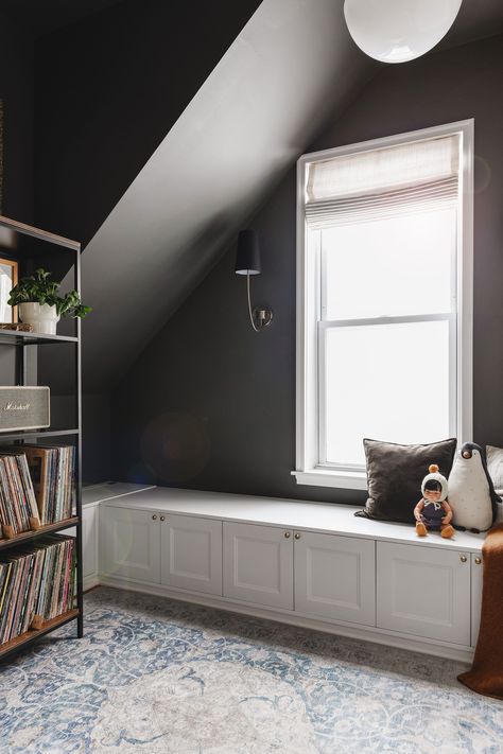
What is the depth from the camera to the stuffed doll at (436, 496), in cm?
243.6
